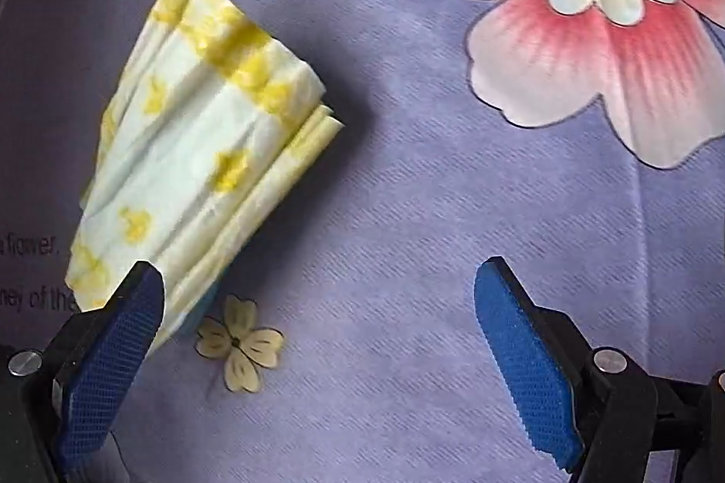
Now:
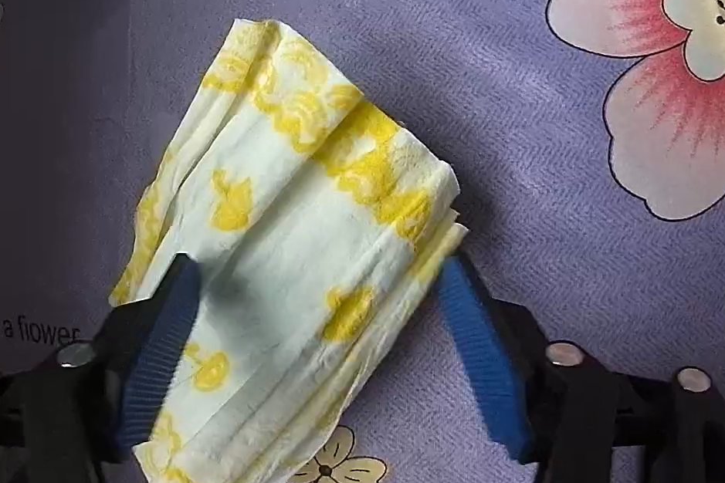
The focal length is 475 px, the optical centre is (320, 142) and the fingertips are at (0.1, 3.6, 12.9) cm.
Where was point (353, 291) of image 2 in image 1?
[234, 151]
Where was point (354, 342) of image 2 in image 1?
[241, 199]
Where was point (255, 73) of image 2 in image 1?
[182, 9]
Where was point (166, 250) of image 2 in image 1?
[116, 144]
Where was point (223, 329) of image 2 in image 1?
[147, 192]
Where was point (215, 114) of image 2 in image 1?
[155, 40]
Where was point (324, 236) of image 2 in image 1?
[218, 115]
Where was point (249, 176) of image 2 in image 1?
[169, 75]
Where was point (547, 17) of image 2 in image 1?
out of view
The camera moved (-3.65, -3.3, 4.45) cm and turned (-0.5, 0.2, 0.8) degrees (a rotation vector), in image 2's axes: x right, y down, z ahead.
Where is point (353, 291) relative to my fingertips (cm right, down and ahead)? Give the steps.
Same point in image 1: (234, 151)
Lens distortion: small
Without the rotation = (234, 151) rotated by (0.5, -0.2, -0.8) degrees = (232, 148)
Shift in y = 148 - 291 = -143 px
Pixels from centre = 148 - 142 = 6 px
Depth = (focal length * move down - pixels from centre * move ahead) / shift = (475 * (-3.3) - 6 * 4.45) / (-143) = (-1567.5 - 26.7) / (-143) = -1594.2 / (-143) = 11.1 cm
Right of the camera = (x - centre x) * depth / focal length = (353 - 320) * 11.1 / 475 = 0.8 cm
Down from the camera = (y - centre y) * depth / focal length = (291 - 142) * 11.1 / 475 = 3.5 cm
Offset = (right, down, depth) - fingertips = (0.8, 3.5, 11.1) - (0.1, 3.6, 12.9) = (0.7, -0.1, -1.8) cm
Would the fingertips close on that exact spot? yes
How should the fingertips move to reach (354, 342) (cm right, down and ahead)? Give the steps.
Same point in image 1: (241, 199)
Lens distortion: too large to triangulate
Depth by eye ≈ 11.2 cm
Right of the camera ≈ 0.9 cm
Down from the camera ≈ 5.0 cm
Offset = (right, down, depth) - fingertips = (0.9, 5.0, 11.2) - (0.1, 3.6, 12.9) = (0.8, 1.4, -1.7) cm
Would the fingertips close on that exact spot? yes
